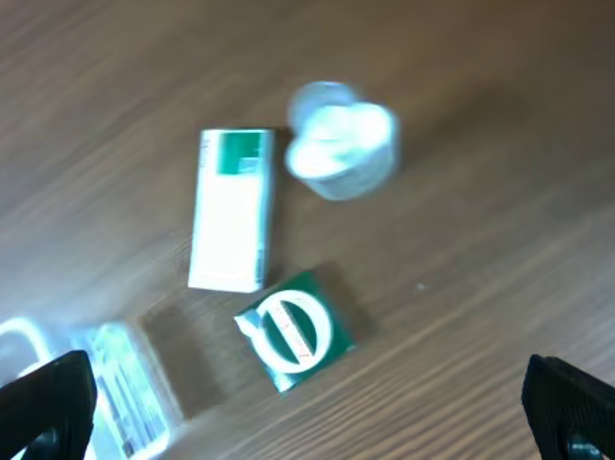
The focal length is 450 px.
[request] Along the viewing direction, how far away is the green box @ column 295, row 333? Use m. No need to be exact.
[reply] About 0.31 metres
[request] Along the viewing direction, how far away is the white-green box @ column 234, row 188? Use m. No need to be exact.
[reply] About 0.33 metres
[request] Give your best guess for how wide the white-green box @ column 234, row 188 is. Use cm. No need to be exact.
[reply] About 5 centimetres
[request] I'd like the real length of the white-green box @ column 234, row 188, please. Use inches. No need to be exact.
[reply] About 5 inches
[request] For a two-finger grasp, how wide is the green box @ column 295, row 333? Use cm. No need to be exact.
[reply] About 6 centimetres
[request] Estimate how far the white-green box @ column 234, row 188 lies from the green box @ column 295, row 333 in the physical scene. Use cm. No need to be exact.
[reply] About 11 centimetres
